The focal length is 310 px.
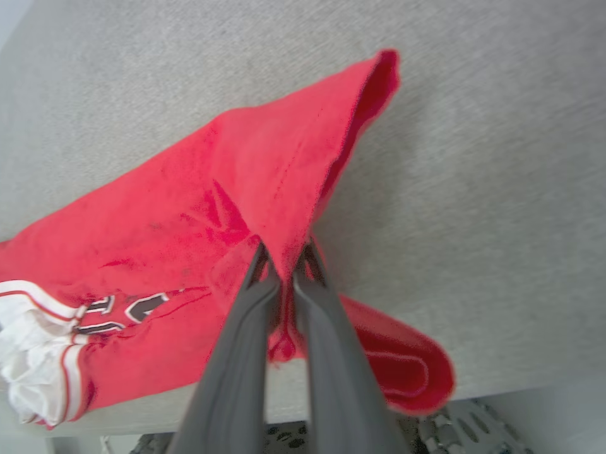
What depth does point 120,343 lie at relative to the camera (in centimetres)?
22.5

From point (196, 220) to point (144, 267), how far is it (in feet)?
0.205

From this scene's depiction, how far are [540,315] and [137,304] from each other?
241mm

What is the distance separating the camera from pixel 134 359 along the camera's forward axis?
0.220 meters

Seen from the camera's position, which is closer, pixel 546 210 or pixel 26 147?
pixel 546 210

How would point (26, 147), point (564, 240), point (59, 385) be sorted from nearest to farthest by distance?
point (564, 240) → point (59, 385) → point (26, 147)

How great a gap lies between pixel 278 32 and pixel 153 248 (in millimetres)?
158

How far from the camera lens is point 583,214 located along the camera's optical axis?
0.430ft

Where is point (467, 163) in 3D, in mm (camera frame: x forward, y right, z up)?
(145, 75, 29)

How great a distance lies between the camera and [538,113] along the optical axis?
13.5cm

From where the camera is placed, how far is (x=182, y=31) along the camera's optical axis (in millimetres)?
208

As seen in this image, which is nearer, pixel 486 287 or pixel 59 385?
pixel 486 287

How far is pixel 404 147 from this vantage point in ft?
0.506

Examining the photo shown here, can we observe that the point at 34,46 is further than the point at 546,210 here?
Yes

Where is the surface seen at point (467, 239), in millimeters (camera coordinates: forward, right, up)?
(147, 76, -6)

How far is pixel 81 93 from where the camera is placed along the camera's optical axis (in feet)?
0.858

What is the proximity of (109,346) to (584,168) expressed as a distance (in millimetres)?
310

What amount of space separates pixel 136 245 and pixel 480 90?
8.73 inches

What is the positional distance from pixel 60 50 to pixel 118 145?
16.0 centimetres

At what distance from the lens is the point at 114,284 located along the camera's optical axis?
0.739 ft

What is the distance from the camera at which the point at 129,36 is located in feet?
0.767

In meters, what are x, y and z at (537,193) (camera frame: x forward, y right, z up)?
(0.137, 0.100, 0.015)

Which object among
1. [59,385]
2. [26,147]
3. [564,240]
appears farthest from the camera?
[26,147]
